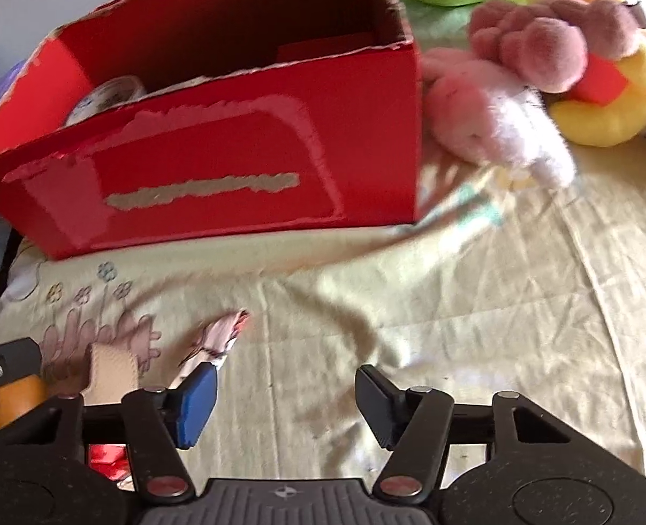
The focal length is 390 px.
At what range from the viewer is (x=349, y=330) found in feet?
0.75

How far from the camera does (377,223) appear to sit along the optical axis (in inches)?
10.05

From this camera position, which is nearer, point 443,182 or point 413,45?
point 413,45

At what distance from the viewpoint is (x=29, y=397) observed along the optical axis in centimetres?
19.7

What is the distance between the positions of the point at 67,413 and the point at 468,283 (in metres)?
0.21

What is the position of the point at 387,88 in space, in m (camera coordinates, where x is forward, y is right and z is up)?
(0.162, 0.029, 0.076)

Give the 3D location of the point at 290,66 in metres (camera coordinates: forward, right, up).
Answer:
(0.151, -0.012, 0.081)

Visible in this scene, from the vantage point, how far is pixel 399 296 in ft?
0.76

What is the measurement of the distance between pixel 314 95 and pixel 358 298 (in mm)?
119

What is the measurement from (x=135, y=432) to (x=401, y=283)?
0.614ft

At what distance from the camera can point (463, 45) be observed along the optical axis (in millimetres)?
339

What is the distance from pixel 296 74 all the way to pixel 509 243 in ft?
0.55

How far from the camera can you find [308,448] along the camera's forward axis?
0.20m

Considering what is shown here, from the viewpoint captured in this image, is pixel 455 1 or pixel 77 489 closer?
pixel 77 489

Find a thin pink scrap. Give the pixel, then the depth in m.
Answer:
(215,342), 0.231 m

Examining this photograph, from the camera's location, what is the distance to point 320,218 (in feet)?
0.81

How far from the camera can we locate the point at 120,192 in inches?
8.46
